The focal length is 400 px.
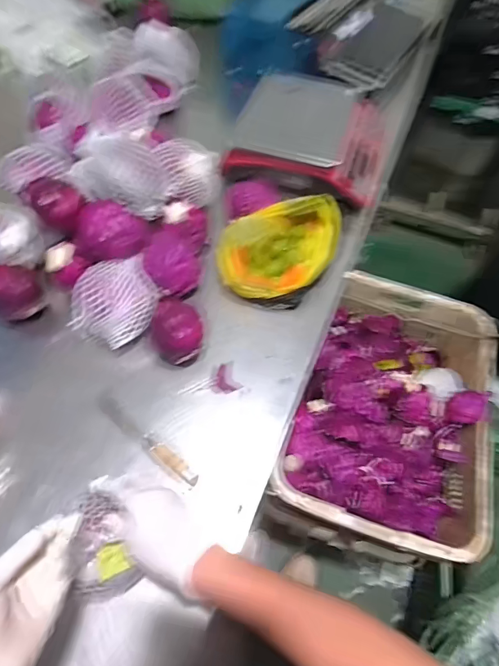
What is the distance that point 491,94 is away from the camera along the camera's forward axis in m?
1.336

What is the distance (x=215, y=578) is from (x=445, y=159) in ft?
6.654

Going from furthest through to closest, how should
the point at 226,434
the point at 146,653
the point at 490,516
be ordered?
the point at 490,516, the point at 226,434, the point at 146,653

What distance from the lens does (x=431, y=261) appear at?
5.012 ft

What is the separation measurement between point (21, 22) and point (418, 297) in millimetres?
1214

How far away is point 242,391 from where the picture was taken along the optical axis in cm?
63.5

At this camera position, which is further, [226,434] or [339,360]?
[339,360]

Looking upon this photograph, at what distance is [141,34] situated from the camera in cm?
95.0

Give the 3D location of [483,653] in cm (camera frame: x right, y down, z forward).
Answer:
(50.1, 68.6, 86.1)

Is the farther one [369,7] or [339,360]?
[369,7]

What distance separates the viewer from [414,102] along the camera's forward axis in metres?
1.075

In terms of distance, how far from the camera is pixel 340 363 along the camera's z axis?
2.862 ft

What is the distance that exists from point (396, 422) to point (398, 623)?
696 millimetres

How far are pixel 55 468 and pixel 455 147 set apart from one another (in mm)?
2009

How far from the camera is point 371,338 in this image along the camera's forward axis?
1.044 metres

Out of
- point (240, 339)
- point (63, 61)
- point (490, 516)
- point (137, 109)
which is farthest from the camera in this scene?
point (63, 61)

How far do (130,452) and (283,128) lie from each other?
75.8cm

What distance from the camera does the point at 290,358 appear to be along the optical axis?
674 mm

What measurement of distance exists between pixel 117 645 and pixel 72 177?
729 millimetres

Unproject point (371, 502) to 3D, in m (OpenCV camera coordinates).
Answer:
(0.249, 0.345, 0.818)

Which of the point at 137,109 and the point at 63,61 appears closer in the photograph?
the point at 137,109

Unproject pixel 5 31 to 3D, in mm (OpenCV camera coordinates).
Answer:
(-601, -743, 994)

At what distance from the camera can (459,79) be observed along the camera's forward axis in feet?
4.447
